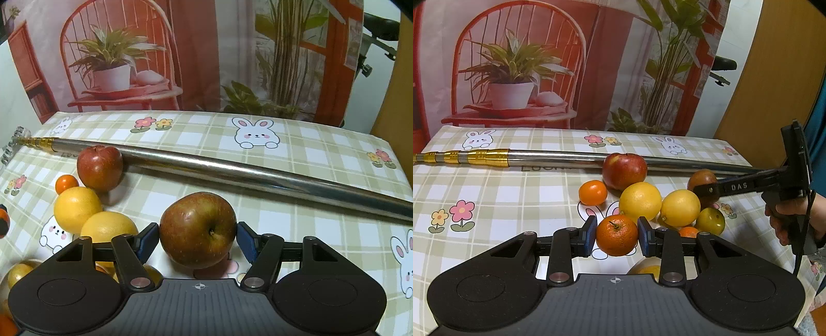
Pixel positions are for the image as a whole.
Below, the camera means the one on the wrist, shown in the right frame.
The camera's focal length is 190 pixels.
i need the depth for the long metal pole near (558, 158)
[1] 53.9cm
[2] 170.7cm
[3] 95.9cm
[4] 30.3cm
4

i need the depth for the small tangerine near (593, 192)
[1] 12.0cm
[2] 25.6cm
2

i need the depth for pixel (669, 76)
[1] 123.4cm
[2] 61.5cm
2

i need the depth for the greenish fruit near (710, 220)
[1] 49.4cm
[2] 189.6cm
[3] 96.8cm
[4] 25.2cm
4

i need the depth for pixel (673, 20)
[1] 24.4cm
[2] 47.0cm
2

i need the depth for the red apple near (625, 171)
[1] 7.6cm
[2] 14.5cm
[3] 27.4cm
3

